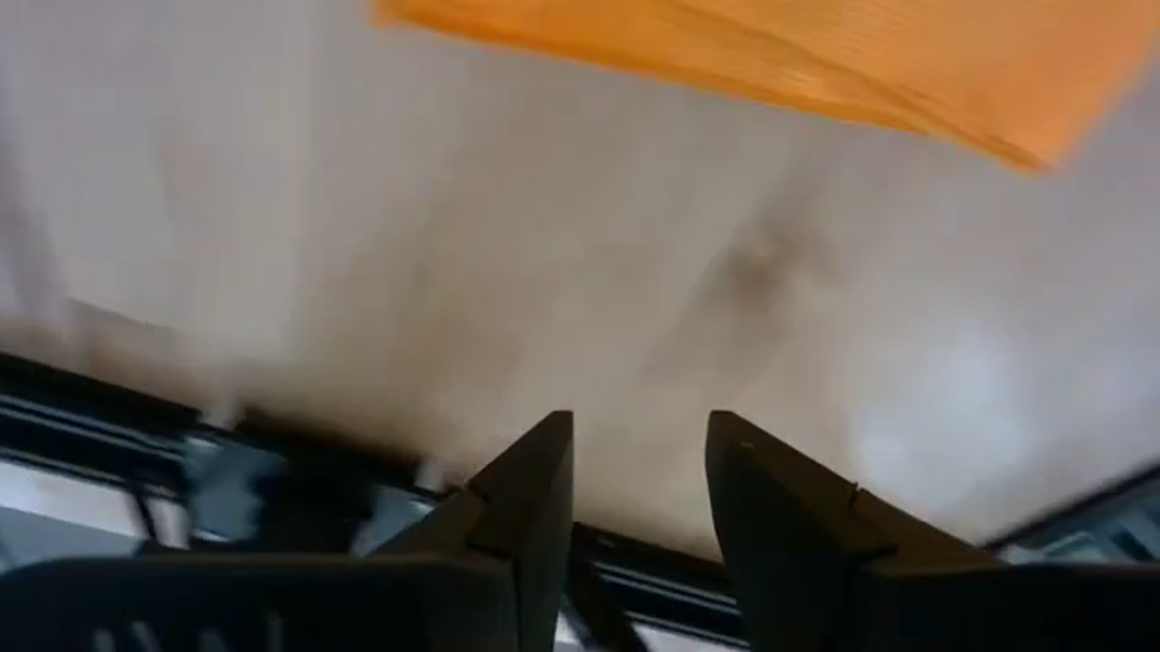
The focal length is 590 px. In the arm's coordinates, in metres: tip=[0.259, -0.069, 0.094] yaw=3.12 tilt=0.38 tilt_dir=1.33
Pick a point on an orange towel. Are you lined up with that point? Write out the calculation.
Orange towel: pixel (992, 73)
Going straight down, the gripper lands at: (646, 184)
Error right in the picture ~ 0.087 m
Error up in the picture ~ 0.037 m
Picture right, in the arm's axes = (cos(yaw), sin(yaw)) = (cos(3.12), sin(3.12)) = (-1.000, 0.022)
Picture up, in the arm's axes = (-sin(yaw), cos(yaw)) = (-0.022, -1.000)
Move = error right * picture right + error up * picture up = 0.087 * (-1.000, 0.022) + 0.037 * (-0.022, -1.000) = (-0.088, -0.035) m
Goal = tip + move = (0.259, -0.069) + (-0.088, -0.035) = (0.171, -0.104) m
Distance to move = sqrt((-0.088)**2 + (-0.035)**2) = 0.095 m
Lined up (within 0.02 m)? 0.095 >= 0.02, so no
